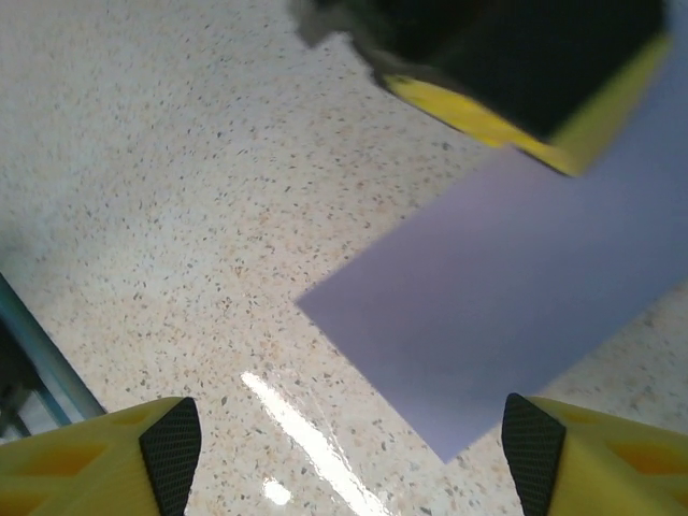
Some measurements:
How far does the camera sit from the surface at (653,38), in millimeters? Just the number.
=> 92
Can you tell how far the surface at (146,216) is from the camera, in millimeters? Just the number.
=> 298
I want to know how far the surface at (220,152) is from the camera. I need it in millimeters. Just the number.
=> 287
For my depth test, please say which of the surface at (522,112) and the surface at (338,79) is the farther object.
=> surface at (338,79)
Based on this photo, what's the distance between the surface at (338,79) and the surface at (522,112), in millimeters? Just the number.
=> 198
